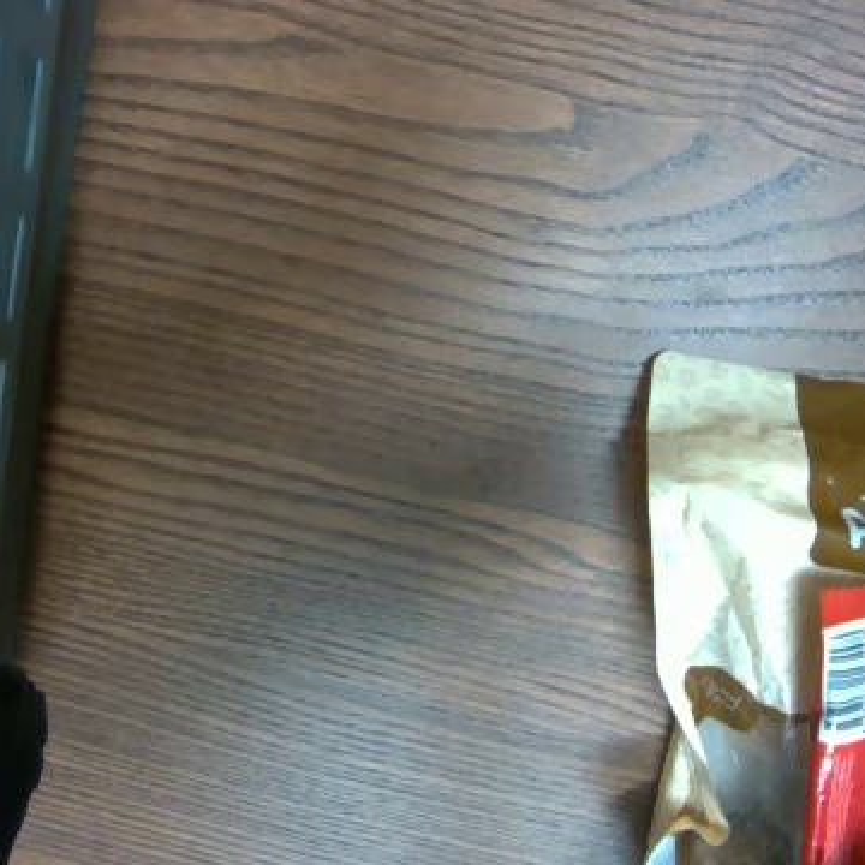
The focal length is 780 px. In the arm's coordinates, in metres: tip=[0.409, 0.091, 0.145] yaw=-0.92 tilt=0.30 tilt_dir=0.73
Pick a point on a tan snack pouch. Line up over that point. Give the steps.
Tan snack pouch: at (825, 481)
Spot straight below the gripper: (470, 466)
Offset right in the image ≈ 0.100 m
Offset up in the image ≈ 0.003 m
Image right, in the arm's axes = (cos(yaw), sin(yaw)) = (cos(-0.92), sin(-0.92)) = (0.606, -0.796)
Image up, in the arm's axes = (-sin(yaw), cos(yaw)) = (0.796, 0.606)
Move = offset right · image right + offset up · image up = 0.100 · (0.606, -0.796) + 0.003 · (0.796, 0.606) = (0.063, -0.078) m
New position = tip + move = (0.409, 0.091) + (0.063, -0.078) = (0.472, 0.013) m
Length of the move = √(0.063² + (-0.078)²) = 0.100 m
Lined up already (within 0.02 m)? 0.100 ≥ 0.02, so no
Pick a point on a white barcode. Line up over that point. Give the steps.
White barcode: at (846, 637)
Spot straight below the gripper: (470, 466)
Offset right in the image ≈ 0.099 m
Offset up in the image ≈ -0.034 m
Image right, in the arm's axes = (cos(yaw), sin(yaw)) = (cos(-0.92), sin(-0.92)) = (0.606, -0.796)
Image up, in the arm's axes = (-sin(yaw), cos(yaw)) = (0.796, 0.606)
Move = offset right · image right + offset up · image up = 0.099 · (0.606, -0.796) + (-0.034) · (0.796, 0.606) = (0.033, -0.099) m
New position = tip + move = (0.409, 0.091) + (0.033, -0.099) = (0.442, -0.008) m
Length of the move = √(0.033² + (-0.099)²) = 0.104 m
Lined up already (within 0.02 m)? 0.104 ≥ 0.02, so no
